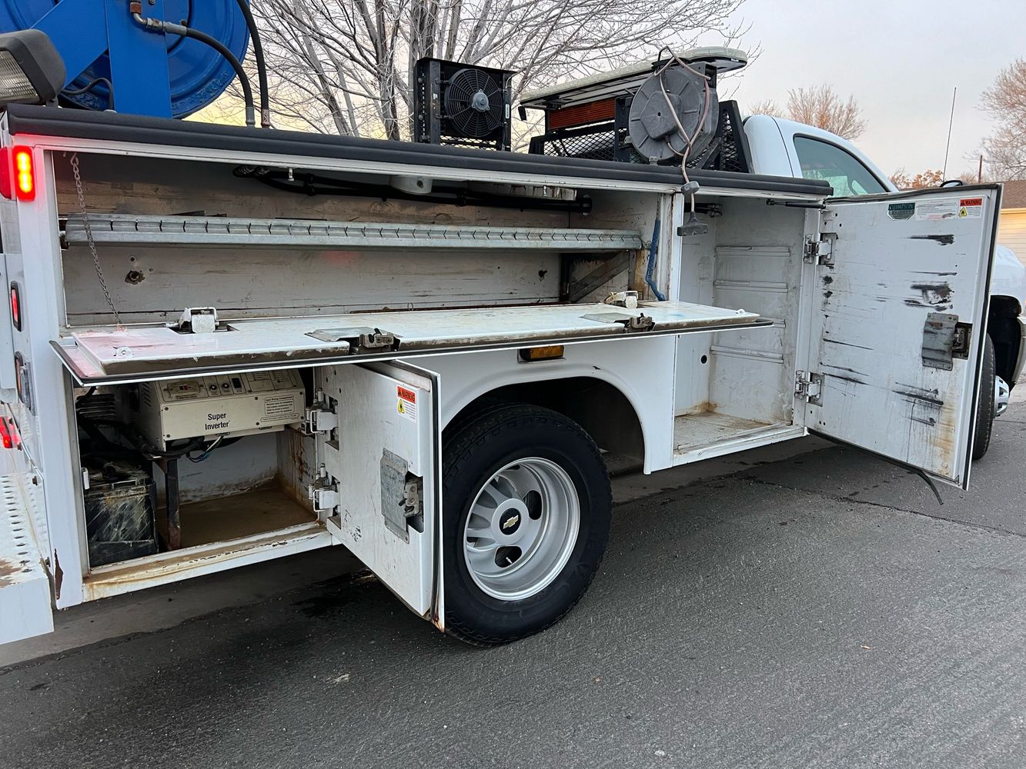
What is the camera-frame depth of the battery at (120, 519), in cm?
266.6
